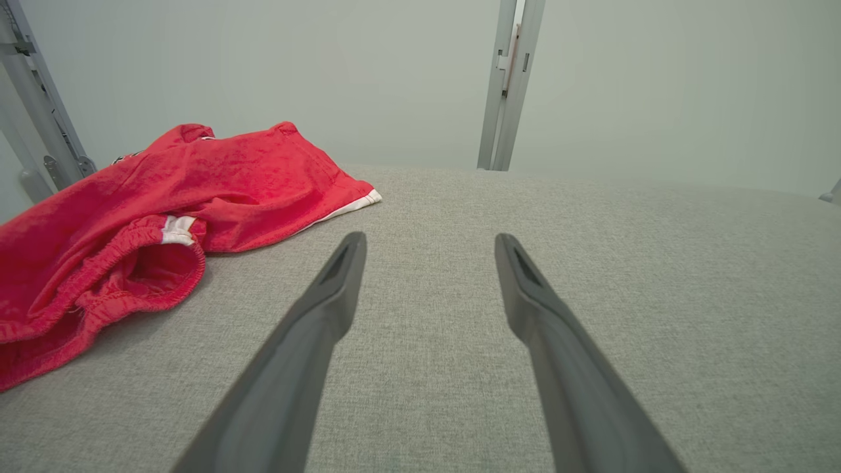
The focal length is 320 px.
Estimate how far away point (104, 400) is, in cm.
17.1
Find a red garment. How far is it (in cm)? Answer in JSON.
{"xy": [103, 248], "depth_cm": 21.4}
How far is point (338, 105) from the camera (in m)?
0.711
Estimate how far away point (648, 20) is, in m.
0.611
